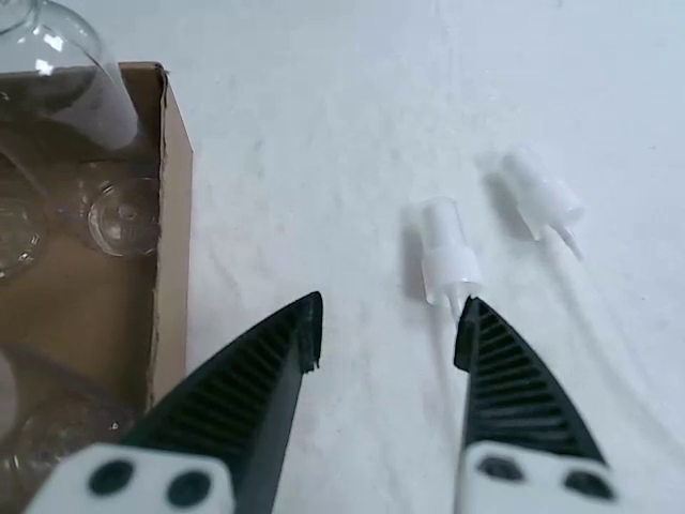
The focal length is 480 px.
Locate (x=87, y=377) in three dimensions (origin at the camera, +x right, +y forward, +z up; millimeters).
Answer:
(-97, 177, -44)

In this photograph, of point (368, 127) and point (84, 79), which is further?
point (368, 127)

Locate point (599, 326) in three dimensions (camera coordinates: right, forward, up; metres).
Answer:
(0.101, 0.198, -0.028)

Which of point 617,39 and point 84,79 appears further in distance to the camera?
point 617,39

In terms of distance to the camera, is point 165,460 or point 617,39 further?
point 617,39

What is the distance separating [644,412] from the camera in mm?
182

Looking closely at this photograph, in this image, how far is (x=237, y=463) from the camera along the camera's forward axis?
8.1cm

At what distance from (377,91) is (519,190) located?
9.2cm

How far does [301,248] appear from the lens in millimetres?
207

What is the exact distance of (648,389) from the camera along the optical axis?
186 mm

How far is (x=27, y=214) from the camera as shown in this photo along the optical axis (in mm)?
203

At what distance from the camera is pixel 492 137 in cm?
24.3

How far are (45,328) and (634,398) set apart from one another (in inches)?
8.88

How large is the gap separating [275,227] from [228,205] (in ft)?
0.080

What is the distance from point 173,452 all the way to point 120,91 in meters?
0.113

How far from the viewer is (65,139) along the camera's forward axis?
5.77 inches

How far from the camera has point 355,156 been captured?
23.3 centimetres

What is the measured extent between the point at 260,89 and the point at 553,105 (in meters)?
0.154

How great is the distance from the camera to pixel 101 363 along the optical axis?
0.179 meters

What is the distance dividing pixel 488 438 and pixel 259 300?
12.7cm

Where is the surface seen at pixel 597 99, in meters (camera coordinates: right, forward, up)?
(0.131, 0.259, 0.084)

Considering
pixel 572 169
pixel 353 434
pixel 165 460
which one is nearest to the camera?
pixel 165 460

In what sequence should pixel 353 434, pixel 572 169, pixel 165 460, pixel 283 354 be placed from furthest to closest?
pixel 572 169 → pixel 353 434 → pixel 283 354 → pixel 165 460
